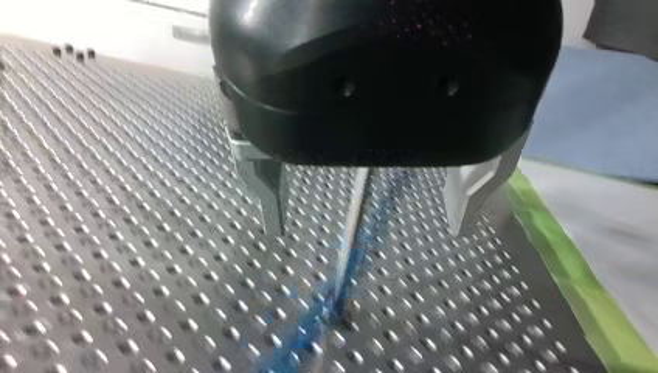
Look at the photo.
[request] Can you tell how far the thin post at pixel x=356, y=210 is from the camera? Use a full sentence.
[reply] The range from the camera to the thin post at pixel x=356, y=210 is 227 mm.
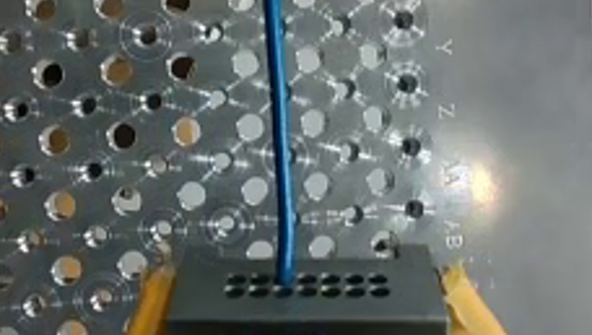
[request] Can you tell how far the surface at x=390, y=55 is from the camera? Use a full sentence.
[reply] The range from the camera to the surface at x=390, y=55 is 249 mm.
